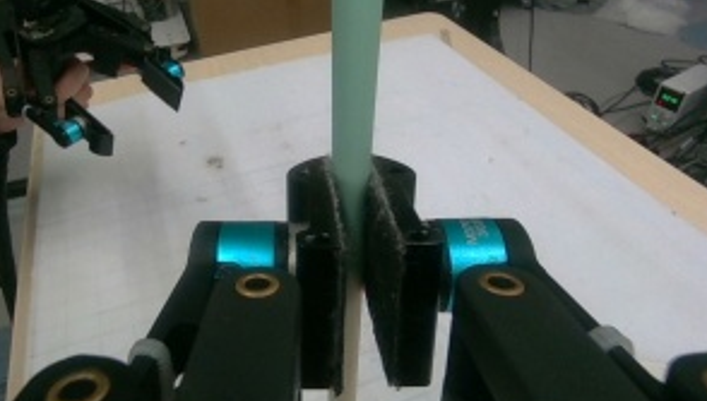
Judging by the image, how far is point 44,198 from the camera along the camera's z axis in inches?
18.24

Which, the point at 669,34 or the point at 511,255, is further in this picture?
the point at 669,34

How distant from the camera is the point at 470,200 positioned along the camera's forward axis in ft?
1.521

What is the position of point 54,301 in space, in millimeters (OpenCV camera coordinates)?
(-227, 77, 376)

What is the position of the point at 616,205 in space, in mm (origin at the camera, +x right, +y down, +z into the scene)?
(216, 3, 460)

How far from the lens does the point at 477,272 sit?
0.076 metres

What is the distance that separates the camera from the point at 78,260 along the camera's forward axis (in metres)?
0.406

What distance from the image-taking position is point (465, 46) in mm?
727

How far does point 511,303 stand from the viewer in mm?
69

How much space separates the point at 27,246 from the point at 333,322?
434mm

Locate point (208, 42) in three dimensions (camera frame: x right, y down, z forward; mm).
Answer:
(-557, -608, 1931)

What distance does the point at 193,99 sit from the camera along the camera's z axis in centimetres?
59.5

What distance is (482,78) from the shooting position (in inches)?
24.58

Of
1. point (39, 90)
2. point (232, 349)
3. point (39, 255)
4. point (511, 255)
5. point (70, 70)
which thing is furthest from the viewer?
point (39, 255)

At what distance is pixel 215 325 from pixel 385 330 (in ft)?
0.112

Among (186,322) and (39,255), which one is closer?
(186,322)

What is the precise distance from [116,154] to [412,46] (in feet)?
1.301

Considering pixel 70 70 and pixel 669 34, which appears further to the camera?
pixel 669 34

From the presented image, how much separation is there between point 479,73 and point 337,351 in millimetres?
596

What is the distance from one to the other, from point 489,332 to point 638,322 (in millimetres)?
357

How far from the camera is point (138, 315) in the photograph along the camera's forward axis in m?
0.367

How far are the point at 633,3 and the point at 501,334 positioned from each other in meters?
2.699

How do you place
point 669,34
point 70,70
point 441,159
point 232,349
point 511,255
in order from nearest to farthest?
point 232,349 < point 511,255 < point 70,70 < point 441,159 < point 669,34
